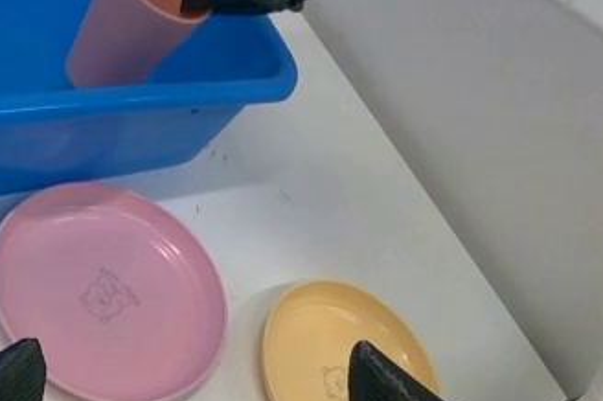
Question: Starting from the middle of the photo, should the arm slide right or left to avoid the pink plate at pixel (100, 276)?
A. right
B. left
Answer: A

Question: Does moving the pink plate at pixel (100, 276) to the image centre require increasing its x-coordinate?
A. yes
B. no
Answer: A

